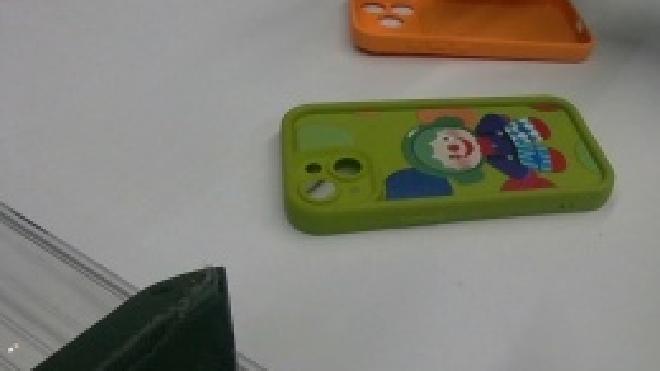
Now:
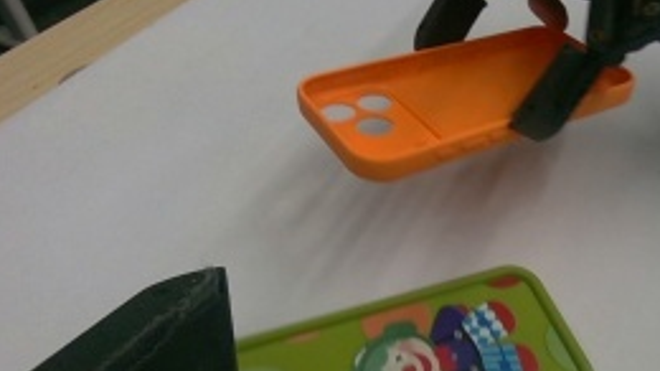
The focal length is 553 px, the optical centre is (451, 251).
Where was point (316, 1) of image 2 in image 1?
out of view
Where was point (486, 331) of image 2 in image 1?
[524, 135]
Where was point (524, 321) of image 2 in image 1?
[558, 134]
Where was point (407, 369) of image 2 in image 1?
[452, 147]
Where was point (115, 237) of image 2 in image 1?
[214, 36]
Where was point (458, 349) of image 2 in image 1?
[498, 141]
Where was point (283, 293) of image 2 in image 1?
[350, 92]
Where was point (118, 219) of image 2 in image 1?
[217, 25]
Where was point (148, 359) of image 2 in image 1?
on the gripper
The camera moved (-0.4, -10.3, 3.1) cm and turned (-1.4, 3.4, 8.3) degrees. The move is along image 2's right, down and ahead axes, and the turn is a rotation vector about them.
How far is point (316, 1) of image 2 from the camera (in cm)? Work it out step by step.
Same point in image 1: out of view, so can't triangulate
Depth by eye ≈ 44.1 cm
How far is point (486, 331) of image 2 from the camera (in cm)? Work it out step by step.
Same point in image 1: (524, 135)
Lens distortion: small
Without the rotation = (524, 135) rotated by (1.4, -3.4, -8.3) degrees = (473, 115)
Parallax in y = 115 - 331 = -216 px
Pixels from centre = 115 - 251 = -136 px
Depth = (focal length * move down - pixels from centre * move ahead) / parallax = (553 * (-10.3) - (-136) * 3.1) / (-216) = (-5695.9 - (-421.6)) / (-216) = -5274.3 / (-216) = 24.4 cm
